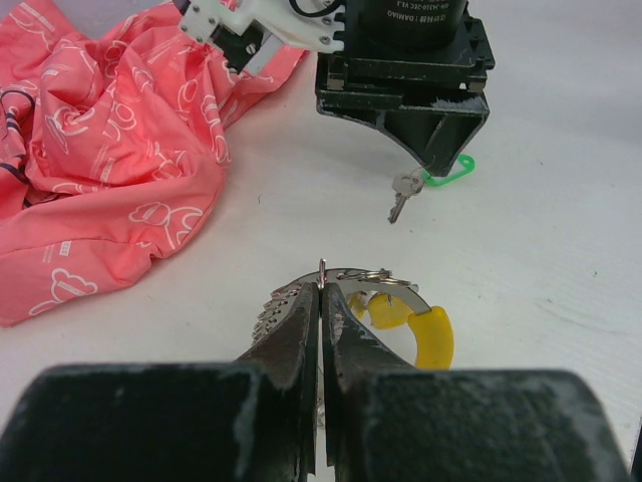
Question: Is 2 centimetres more than the distance from the fingertips to the yellow key at pixel <388, 313>? (Y/N)
Answer: N

Question: Estimate the left/right move needed to align the gripper with the yellow-tagged key at pixel <431, 326>. A rough figure will do.
Answer: 5 centimetres right

